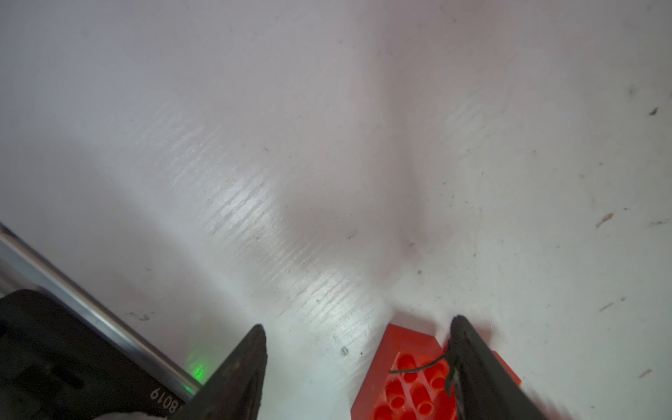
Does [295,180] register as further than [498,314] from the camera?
No

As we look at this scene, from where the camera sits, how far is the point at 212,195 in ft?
0.369

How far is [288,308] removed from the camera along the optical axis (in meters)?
0.129

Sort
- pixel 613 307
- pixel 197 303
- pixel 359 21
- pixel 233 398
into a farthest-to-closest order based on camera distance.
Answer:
pixel 613 307, pixel 197 303, pixel 359 21, pixel 233 398

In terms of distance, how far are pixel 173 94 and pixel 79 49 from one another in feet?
0.122

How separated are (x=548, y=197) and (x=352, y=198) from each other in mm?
109

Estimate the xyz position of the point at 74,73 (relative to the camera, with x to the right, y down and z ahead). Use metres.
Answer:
(-0.109, -0.051, 0.097)

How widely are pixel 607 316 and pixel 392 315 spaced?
0.142 metres

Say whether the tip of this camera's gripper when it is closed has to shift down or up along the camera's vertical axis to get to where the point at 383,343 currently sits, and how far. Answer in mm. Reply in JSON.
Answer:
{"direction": "down", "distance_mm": 23}

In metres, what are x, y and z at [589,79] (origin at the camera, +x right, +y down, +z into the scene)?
(0.125, -0.059, 0.117)

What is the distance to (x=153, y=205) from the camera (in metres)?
0.111

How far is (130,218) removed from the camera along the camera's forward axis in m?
0.111

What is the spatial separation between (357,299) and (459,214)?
7.0cm

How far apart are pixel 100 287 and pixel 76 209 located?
3.7cm

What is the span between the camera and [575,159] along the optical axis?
125 mm

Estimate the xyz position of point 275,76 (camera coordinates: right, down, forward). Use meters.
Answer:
(-0.028, -0.054, 0.104)

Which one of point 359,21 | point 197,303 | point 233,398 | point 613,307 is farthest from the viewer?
point 613,307

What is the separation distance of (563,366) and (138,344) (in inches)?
10.20

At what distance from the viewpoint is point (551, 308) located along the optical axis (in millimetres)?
145

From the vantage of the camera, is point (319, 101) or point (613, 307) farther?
point (613, 307)

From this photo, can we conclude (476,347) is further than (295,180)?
No

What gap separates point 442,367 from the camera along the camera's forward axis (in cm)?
12.1

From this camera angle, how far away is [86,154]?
0.104 m

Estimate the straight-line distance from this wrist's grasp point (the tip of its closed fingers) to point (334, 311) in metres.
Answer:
0.038

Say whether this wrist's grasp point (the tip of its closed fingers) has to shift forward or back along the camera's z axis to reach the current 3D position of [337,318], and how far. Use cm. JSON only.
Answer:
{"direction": "forward", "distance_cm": 3.9}

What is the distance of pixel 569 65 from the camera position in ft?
0.376

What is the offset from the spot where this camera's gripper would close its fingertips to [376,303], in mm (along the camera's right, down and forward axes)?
(23, 1, 39)
